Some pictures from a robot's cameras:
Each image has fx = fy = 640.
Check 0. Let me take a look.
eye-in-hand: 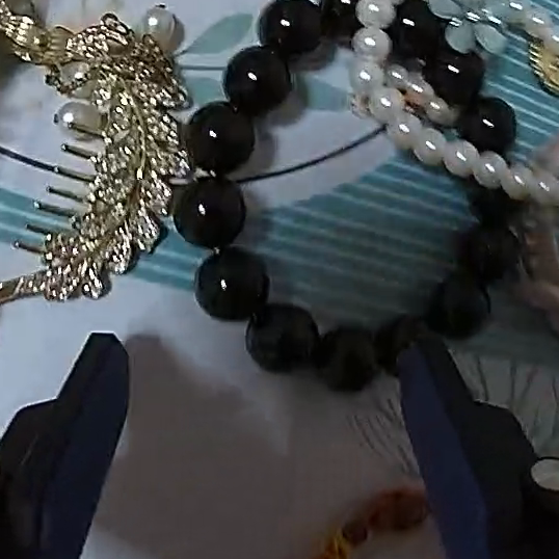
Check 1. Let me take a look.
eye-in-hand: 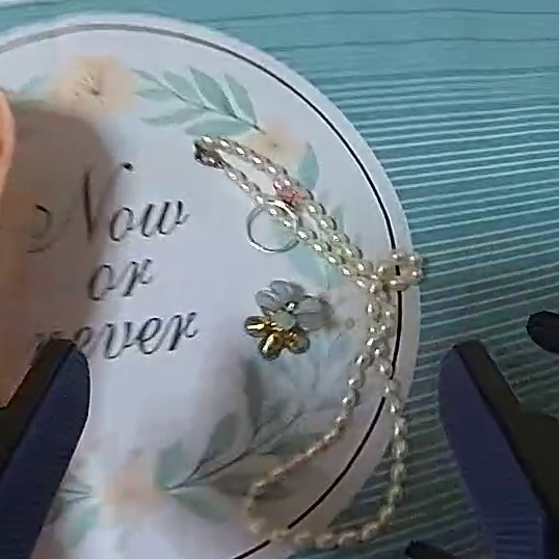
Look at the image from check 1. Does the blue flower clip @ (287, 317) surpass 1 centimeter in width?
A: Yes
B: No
A
